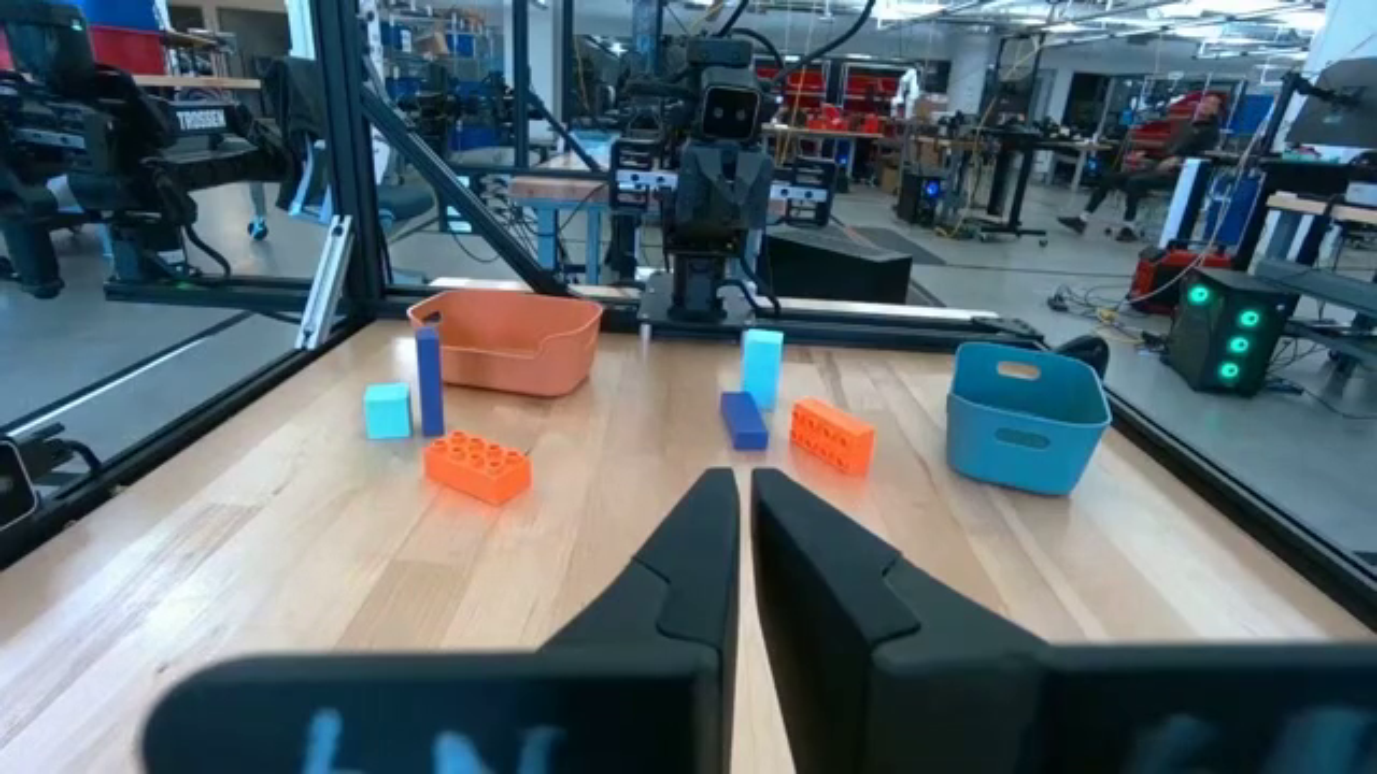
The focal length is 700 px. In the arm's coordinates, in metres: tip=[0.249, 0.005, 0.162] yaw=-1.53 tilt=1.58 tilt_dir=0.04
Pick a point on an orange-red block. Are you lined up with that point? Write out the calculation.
Orange-red block: at (829, 431)
Spot straight below the gripper: below the image
Offset right in the image ≈ 0.098 m
Offset up in the image ≈ 0.352 m
Image right, in the arm's axes = (cos(yaw), sin(yaw)) = (cos(-1.53), sin(-1.53)) = (0.041, -0.999)
Image up, in the arm's axes = (-sin(yaw), cos(yaw)) = (0.999, 0.041)
Move = offset right × image right + offset up × image up = 0.098 × (0.041, -0.999) + 0.352 × (0.999, 0.041) = (0.356, -0.083) m
Goal = tip + move = (0.249, 0.005) + (0.356, -0.083) = (0.605, -0.078) m
Distance to move = √(0.356² + (-0.083)²) = 0.366 m
Lined up (within 0.02 m)? 0.366 ≥ 0.02, so no
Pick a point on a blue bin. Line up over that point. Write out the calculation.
Blue bin: at (1016, 454)
Spot straight below the gripper: below the image
Offset right in the image ≈ 0.219 m
Offset up in the image ≈ 0.323 m
Image right, in the arm's axes = (cos(yaw), sin(yaw)) = (cos(-1.53), sin(-1.53)) = (0.041, -0.999)
Image up, in the arm's axes = (-sin(yaw), cos(yaw)) = (0.999, 0.041)
Move = offset right × image right + offset up × image up = 0.219 × (0.041, -0.999) + 0.323 × (0.999, 0.041) = (0.332, -0.206) m
Goal = tip + move = (0.249, 0.005) + (0.332, -0.206) = (0.581, -0.201) m
Distance to move = √(0.332² + (-0.206)²) = 0.391 m
Lined up before the move (within 0.02 m)? 0.391 ≥ 0.02, so no
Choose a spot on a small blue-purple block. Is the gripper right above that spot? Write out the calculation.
Small blue-purple block: at (743, 420)
Spot straight below the gripper: below the image
Offset right in the image ≈ 0.042 m
Offset up in the image ≈ 0.394 m
Image right, in the arm's axes = (cos(yaw), sin(yaw)) = (cos(-1.53), sin(-1.53)) = (0.041, -0.999)
Image up, in the arm's axes = (-sin(yaw), cos(yaw)) = (0.999, 0.041)
Move = offset right × image right + offset up × image up = 0.042 × (0.041, -0.999) + 0.394 × (0.999, 0.041) = (0.395, -0.026) m
Goal = tip + move = (0.249, 0.005) + (0.395, -0.026) = (0.644, -0.021) m
Distance to move = √(0.395² + (-0.026)²) = 0.396 m
Lined up (within 0.02 m)? 0.396 ≥ 0.02, so no
